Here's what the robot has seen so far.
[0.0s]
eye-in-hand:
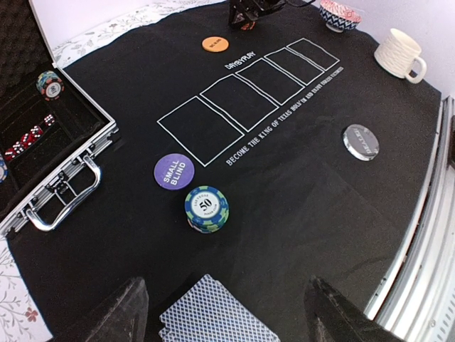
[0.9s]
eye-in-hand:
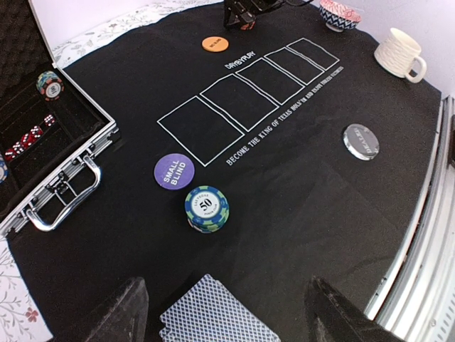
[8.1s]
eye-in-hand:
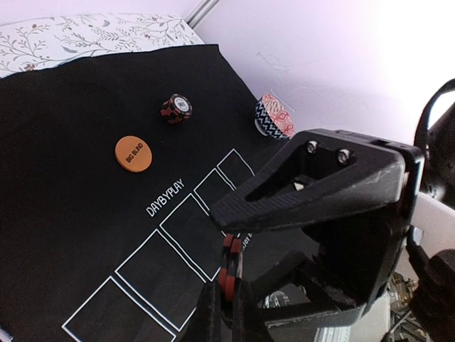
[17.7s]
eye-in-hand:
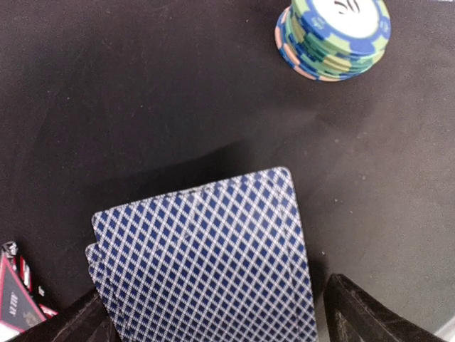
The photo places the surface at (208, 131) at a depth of 9.4 cm.
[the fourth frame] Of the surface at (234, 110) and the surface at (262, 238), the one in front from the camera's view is the surface at (262, 238).
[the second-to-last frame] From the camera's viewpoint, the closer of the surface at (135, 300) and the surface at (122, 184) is the surface at (135, 300).
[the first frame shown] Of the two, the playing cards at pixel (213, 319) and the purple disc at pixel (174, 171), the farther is the purple disc.
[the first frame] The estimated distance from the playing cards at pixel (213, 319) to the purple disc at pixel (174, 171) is 16.4 cm.
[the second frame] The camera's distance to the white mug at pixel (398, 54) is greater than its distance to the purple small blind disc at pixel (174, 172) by 12.8 cm.
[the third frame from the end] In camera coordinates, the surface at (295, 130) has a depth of 32.3 cm.
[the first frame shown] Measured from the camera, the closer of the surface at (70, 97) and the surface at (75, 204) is the surface at (75, 204).
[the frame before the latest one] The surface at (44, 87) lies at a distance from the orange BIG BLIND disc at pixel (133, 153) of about 14.2 cm.
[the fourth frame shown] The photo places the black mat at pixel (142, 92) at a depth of 9.2 cm.
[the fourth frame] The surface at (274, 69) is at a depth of 9.4 cm.
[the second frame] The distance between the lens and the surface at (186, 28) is 44.0 cm.
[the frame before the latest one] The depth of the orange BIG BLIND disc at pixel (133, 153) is 27.9 cm.
